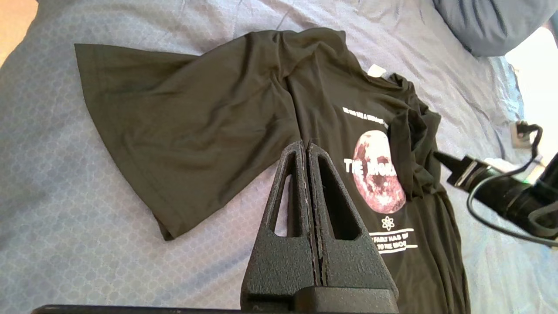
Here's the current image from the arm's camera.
[request] Find the depth of the surface at (418, 101).
[reply] ~60.1cm
[request] I need to know if the surface at (204, 244) is closer than 20cm to the camera. (yes/no)
[reply] no
[request] How much distance separates the camera from the surface at (39, 148)?
[reply] ~22.5cm
[request] What's the depth of the surface at (158, 109) in this frame?
[reply] ~26.2cm
[request] Tell me the distance from the viewpoint to the surface at (68, 97).
[reply] ~23.9cm
[request] Let me check the distance from the surface at (158, 109) to the surface at (418, 101).
[reply] ~53.8cm
